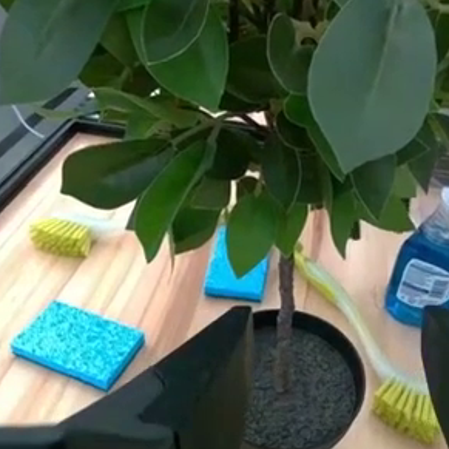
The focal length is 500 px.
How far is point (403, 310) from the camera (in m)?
0.530
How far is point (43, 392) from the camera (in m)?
0.437
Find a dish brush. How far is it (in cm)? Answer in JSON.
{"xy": [403, 401], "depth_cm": 43.3}
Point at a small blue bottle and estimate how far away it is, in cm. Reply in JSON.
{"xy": [434, 264], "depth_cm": 48.4}
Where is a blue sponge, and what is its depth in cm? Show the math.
Position in the image: (73, 341)
Opposite edges: (64, 374), (88, 314)
Span in the image = √((88 - 64)² + (374 - 314)²) = 65 px
Real span ≈ 6.2 cm
Depth = focal length × real span / span in the image = 500 × 6.2 / 65 = 47.7 cm
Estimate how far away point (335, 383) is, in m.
0.378
